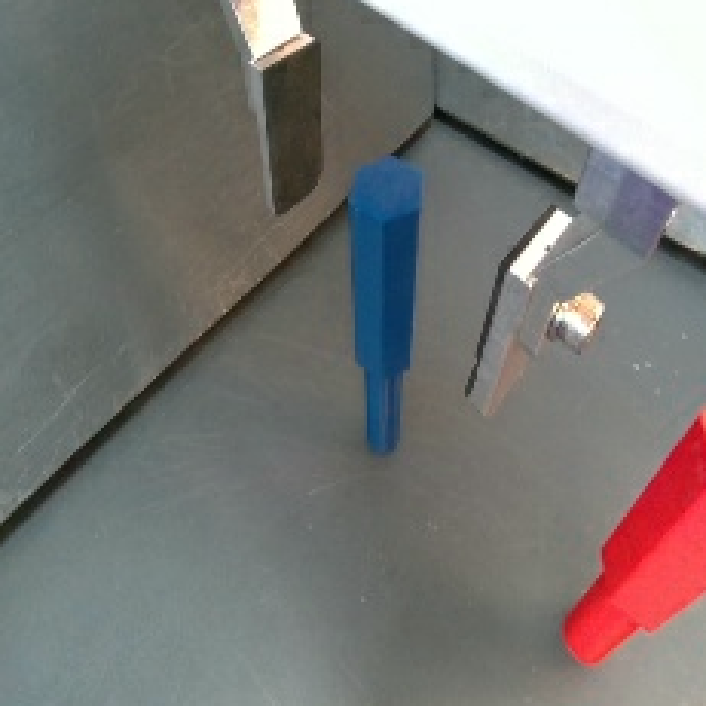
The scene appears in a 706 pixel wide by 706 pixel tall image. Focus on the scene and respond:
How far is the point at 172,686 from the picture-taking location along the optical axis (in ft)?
0.546

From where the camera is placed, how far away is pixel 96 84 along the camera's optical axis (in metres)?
0.213

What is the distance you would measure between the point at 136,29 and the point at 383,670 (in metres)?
0.234

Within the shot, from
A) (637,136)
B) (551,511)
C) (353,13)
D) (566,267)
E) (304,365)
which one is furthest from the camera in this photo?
(353,13)

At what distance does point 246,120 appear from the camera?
0.251m

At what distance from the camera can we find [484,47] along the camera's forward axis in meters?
0.078

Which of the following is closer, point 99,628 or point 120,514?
point 99,628

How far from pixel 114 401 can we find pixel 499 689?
18.0 cm

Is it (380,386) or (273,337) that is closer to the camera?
(380,386)

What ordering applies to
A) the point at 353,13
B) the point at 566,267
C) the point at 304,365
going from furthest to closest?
1. the point at 353,13
2. the point at 304,365
3. the point at 566,267

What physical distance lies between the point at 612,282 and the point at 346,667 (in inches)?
7.88

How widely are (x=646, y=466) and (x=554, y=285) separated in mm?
139

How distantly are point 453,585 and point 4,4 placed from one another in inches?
9.86

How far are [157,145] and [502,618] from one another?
0.706ft

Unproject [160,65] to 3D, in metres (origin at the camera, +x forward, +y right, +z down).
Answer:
(0.228, -0.092, -0.103)

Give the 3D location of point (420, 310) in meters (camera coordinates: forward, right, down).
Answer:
(0.250, 0.035, -0.017)

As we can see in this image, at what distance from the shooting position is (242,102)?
0.251 meters

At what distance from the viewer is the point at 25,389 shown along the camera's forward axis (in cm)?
19.5

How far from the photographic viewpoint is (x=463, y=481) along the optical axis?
0.202 m

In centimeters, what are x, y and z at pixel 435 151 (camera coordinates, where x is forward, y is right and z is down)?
(31.8, 5.4, -10.0)

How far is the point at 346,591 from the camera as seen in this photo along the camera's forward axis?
0.595 ft

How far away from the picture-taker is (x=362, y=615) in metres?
0.177

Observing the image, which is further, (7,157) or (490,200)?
(490,200)
